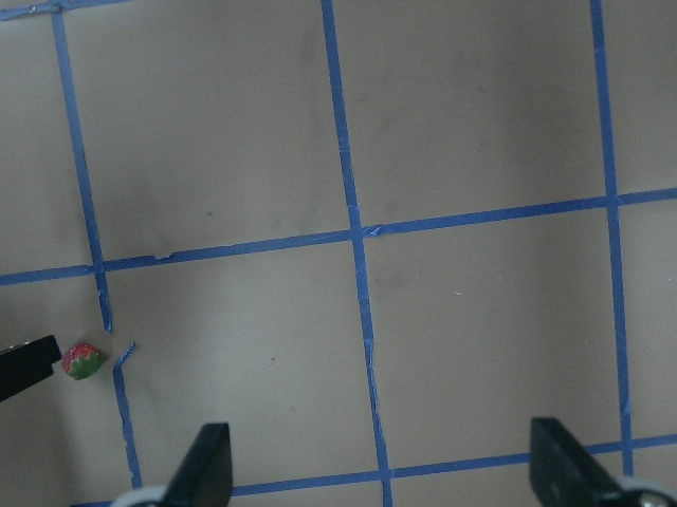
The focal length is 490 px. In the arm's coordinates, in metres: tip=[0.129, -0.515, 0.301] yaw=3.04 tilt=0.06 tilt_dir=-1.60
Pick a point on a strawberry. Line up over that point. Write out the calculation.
Strawberry: at (83, 359)
Where the gripper would land: (358, 303)
Error right in the picture: about -0.247 m
Error up in the picture: about -0.041 m
Picture right, in the arm's axes = (cos(yaw), sin(yaw)) = (cos(3.04), sin(3.04)) = (-0.995, 0.101)
Picture up, in the arm's axes = (-sin(yaw), cos(yaw)) = (-0.101, -0.995)
Move = error right * picture right + error up * picture up = -0.247 * (-0.995, 0.101) + (-0.041) * (-0.101, -0.995) = (0.250, 0.016) m
Goal = tip + move = (0.129, -0.515) + (0.250, 0.016) = (0.379, -0.499) m
Length of the move = sqrt(0.250^2 + 0.016^2) = 0.251 m
Lined up to begin with (within 0.02 m)? 0.251 >= 0.02, so no
